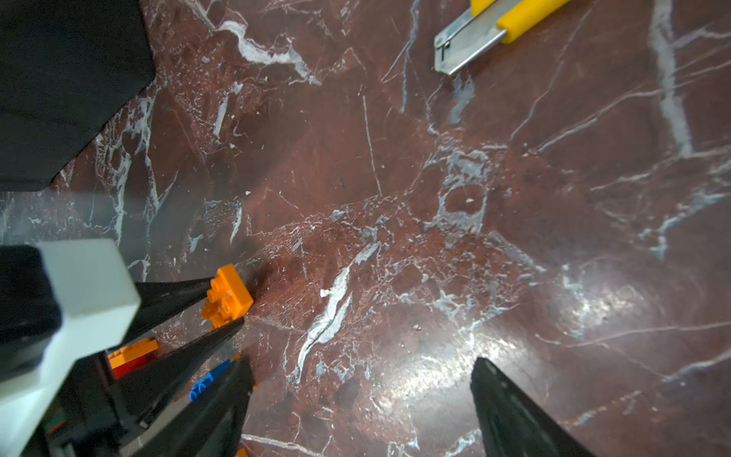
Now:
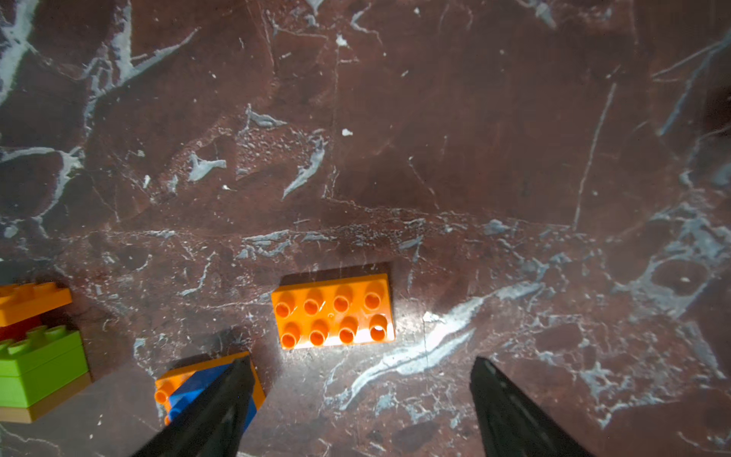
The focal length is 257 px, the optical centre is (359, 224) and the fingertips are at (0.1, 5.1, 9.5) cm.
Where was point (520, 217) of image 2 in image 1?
[347, 202]
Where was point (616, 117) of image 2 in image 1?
[373, 114]
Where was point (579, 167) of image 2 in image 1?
[366, 154]
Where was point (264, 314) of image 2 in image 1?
[241, 324]
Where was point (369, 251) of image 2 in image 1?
[278, 259]
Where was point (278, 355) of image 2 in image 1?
[254, 351]
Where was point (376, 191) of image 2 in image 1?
[270, 220]
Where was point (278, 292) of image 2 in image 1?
[244, 307]
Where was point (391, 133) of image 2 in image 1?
[267, 183]
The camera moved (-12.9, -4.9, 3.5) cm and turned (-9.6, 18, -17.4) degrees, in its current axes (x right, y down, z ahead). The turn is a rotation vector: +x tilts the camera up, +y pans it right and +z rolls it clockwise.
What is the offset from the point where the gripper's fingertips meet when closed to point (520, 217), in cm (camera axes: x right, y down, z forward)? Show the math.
Match in image 1: (347, 202)
Lens distortion: small
With the camera's turn undone = (347, 202) rotated by (9.6, -18, 17.4) degrees = (277, 139)
Parallax in x = 277 − 520 = -243 px
Pixels from centre = 277 − 359 = -82 px
Depth = (focal length × move right − pixels from centre × move ahead) ÷ parallax = (257 × (-12.9) − (-82) × 3.5) ÷ (-243) = (-3315.3 − (-287)) ÷ (-243) = -3028.3 ÷ (-243) = 12.5 cm
Right of the camera = (x − centre x) × depth ÷ focal length = (520 − 359) × 12.5 ÷ 257 = 7.8 cm
Down from the camera = (y − centre y) × depth ÷ focal length = (217 − 224) × 12.5 ÷ 257 = -0.3 cm
From the fingertips = (right, down, depth) − fingertips = (7.8, -0.3, 12.5) − (0.1, 5.1, 9.5) = (7.7, -5.4, 3.0) cm
Between the fingers? no
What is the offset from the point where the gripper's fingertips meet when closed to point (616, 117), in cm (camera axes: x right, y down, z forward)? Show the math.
Match in image 1: (373, 114)
Lens distortion: small
With the camera's turn undone = (373, 114) rotated by (9.6, -18, 17.4) degrees = (333, 55)
Parallax in x = 333 − 616 = -283 px
Pixels from centre = 333 − 359 = -26 px
Depth = (focal length × move right − pixels from centre × move ahead) ÷ parallax = (257 × (-12.9) − (-26) × 3.5) ÷ (-283) = (-3315.3 − (-91)) ÷ (-283) = -3224.3 ÷ (-283) = 11.4 cm
Right of the camera ≈ 11.5 cm
Down from the camera ≈ -4.4 cm
From the fingertips = (right, down, depth) − fingertips = (11.5, -4.4, 11.4) − (0.1, 5.1, 9.5) = (11.4, -9.5, 1.9) cm
Between the fingers? no
